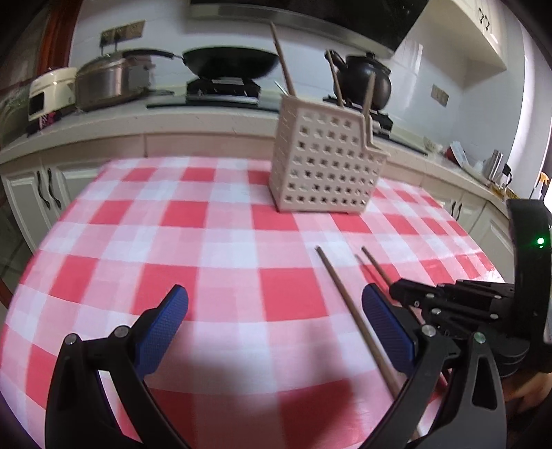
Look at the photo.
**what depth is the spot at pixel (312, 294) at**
18.6 centimetres.

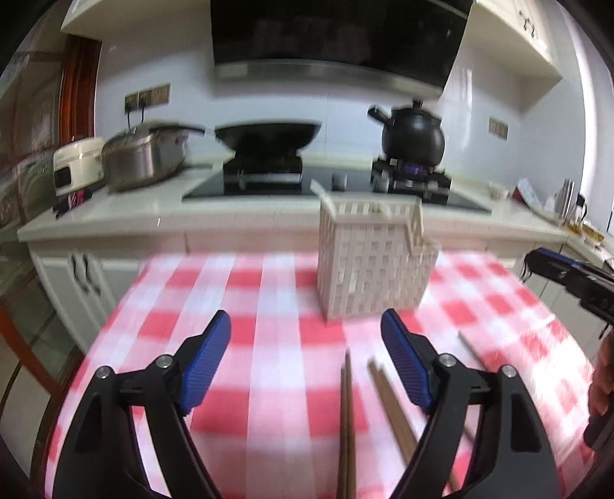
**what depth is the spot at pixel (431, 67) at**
60.5 centimetres.

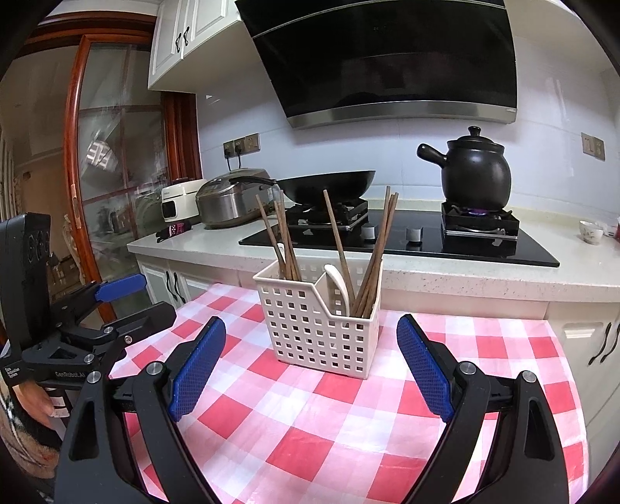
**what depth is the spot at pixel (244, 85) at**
100.0 centimetres.

